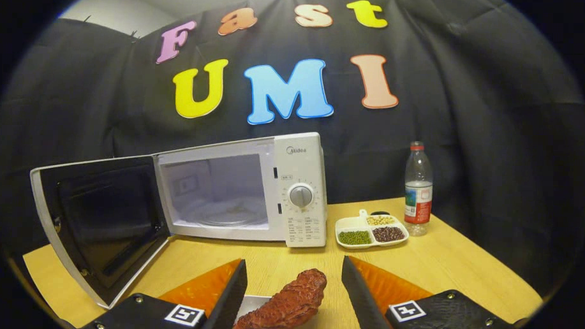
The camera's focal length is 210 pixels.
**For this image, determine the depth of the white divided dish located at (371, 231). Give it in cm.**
36.7 cm.

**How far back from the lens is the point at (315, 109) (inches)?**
30.5 in.

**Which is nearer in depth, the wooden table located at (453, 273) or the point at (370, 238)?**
The wooden table located at (453, 273).

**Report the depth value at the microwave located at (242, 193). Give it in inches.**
15.3 in.

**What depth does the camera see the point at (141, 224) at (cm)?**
34.4 cm.

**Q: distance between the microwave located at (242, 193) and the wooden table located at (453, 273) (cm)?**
39.9 cm.

